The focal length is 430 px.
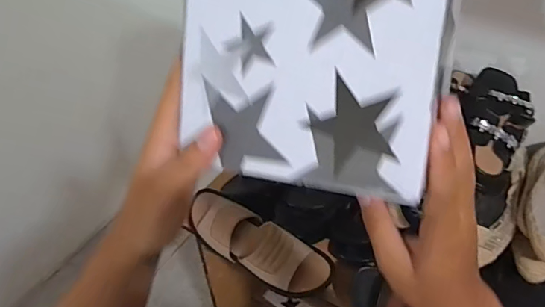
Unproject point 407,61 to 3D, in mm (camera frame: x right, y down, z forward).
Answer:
(66, -45, 210)

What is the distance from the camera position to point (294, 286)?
0.78m

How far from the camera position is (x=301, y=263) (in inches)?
30.72

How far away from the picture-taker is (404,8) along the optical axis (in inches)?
8.22

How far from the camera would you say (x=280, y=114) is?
240 mm

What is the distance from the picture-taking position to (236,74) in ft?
0.81

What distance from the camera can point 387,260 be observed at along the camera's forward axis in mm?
278

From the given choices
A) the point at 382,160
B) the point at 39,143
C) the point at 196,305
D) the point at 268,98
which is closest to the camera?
the point at 382,160

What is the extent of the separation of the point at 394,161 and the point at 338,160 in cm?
2.9

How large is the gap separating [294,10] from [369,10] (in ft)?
0.13

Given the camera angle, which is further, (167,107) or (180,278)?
(180,278)

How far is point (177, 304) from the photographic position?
154.6cm

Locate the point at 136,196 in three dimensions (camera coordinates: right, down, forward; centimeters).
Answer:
(-7.9, 2.5, 25.9)

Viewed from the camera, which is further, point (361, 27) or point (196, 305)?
point (196, 305)

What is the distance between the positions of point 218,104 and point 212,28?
0.142ft

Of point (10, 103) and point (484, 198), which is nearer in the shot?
point (484, 198)

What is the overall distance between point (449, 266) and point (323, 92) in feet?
0.45

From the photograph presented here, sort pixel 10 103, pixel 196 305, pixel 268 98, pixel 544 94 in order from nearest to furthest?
pixel 268 98
pixel 544 94
pixel 10 103
pixel 196 305

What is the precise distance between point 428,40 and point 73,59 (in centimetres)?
122.0

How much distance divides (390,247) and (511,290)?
0.56 meters

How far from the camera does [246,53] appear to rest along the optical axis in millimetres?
246

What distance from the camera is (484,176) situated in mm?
654

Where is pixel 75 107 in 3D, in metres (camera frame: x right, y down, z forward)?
(-0.568, -0.134, 1.295)
